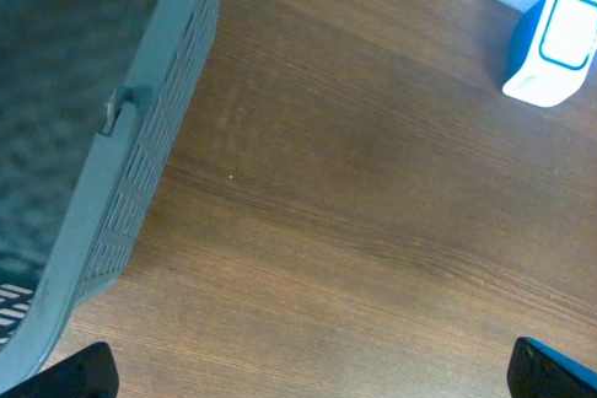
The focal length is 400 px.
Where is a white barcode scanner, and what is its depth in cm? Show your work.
Pixel: (555, 32)
Endpoints: (512, 38), (591, 59)
Size in pixels = √((591 - 512)² + (59 - 38)²) = 82 px
Physical size ≈ 10.5 cm
Depth = focal length × physical size / size in pixels = 400 × 10.5 / 82 = 51.2 cm
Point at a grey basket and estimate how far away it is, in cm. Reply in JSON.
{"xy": [42, 165], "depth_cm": 43.0}
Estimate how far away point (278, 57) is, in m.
0.510
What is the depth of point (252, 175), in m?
0.483
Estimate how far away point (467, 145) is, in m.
0.551
